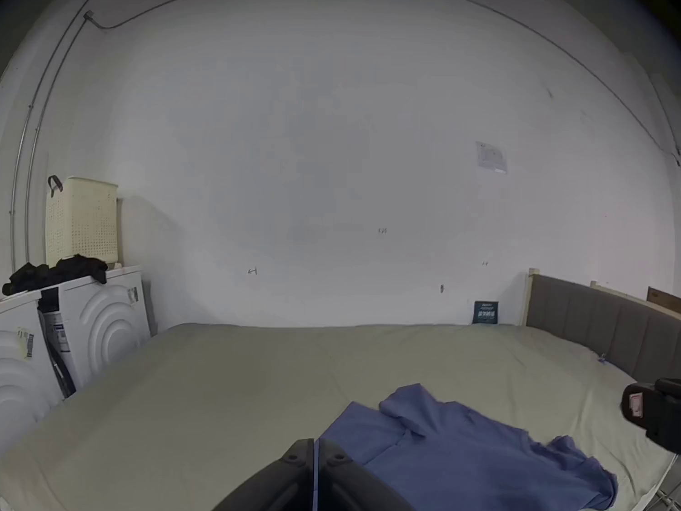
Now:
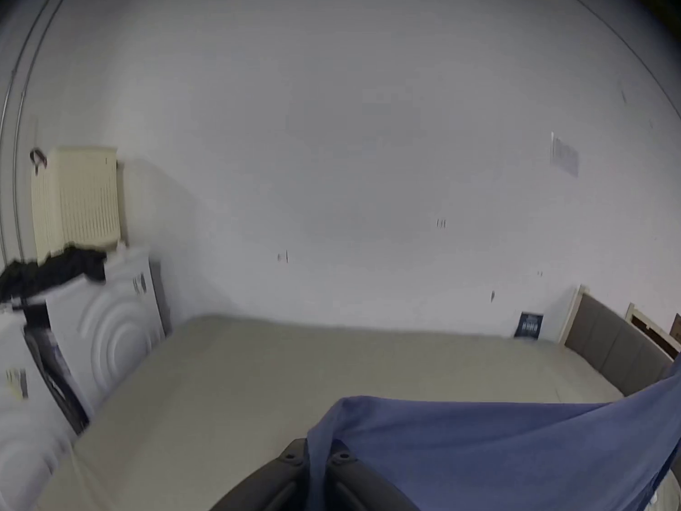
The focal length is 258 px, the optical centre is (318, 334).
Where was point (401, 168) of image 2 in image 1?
[343, 189]
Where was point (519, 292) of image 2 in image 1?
[466, 283]
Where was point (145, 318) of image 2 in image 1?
[136, 322]
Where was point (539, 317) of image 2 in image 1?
[494, 304]
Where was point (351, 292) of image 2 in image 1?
[311, 296]
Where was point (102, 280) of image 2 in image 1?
[103, 283]
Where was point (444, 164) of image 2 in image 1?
[379, 181]
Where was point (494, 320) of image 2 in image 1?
[447, 311]
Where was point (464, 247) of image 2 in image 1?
[406, 248]
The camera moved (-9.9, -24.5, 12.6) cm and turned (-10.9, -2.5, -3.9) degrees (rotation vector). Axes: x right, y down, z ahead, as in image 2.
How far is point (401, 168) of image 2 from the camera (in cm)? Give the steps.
Same point in image 1: (343, 189)
Lens distortion: too large to triangulate
Depth ~ 83.1 cm
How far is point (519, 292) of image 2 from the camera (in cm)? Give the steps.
Same point in image 1: (466, 283)
Lens distortion: too large to triangulate
Depth ~ 101.0 cm
